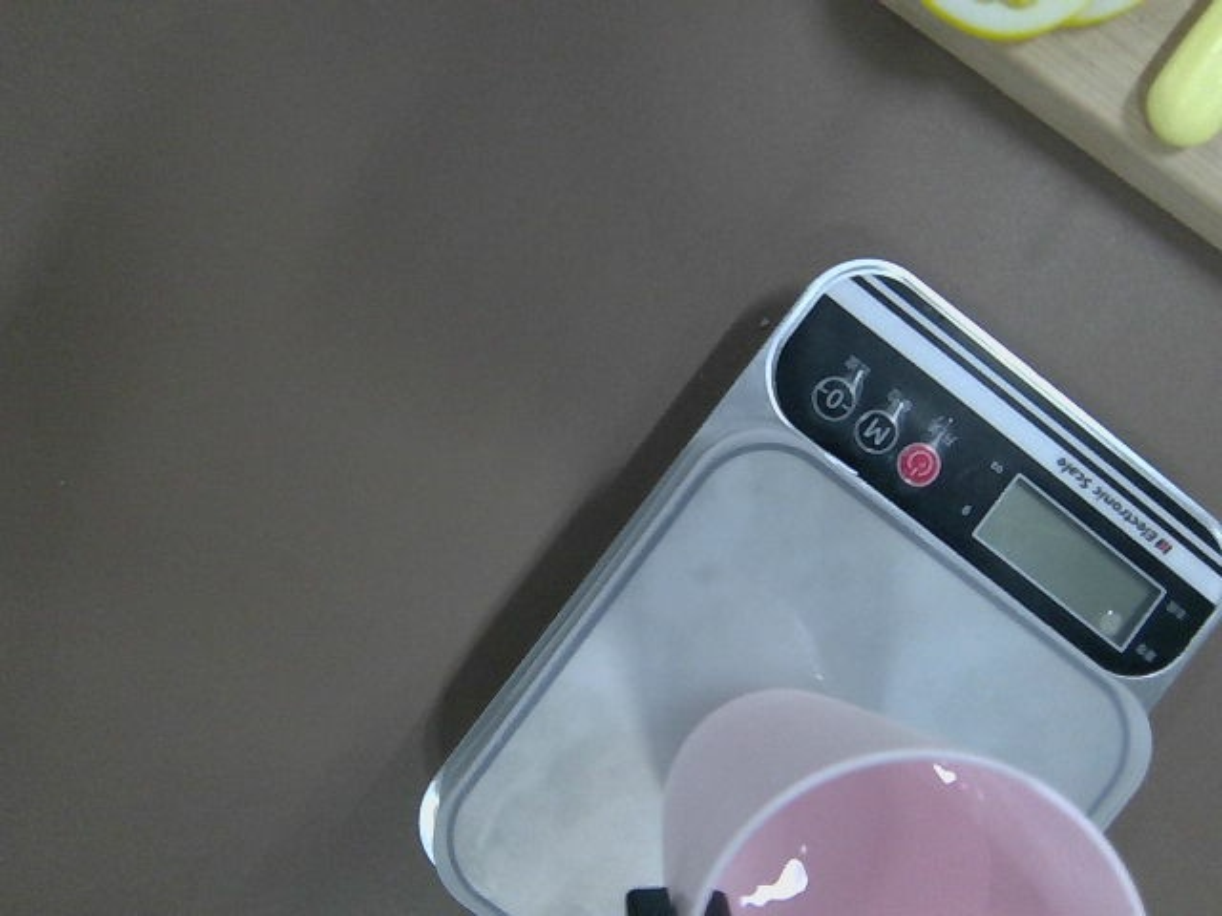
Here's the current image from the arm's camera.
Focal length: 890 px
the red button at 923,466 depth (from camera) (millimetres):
238
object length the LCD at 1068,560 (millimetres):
53
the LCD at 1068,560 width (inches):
0.8
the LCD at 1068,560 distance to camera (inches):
9.5
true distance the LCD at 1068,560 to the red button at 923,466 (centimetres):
4.8
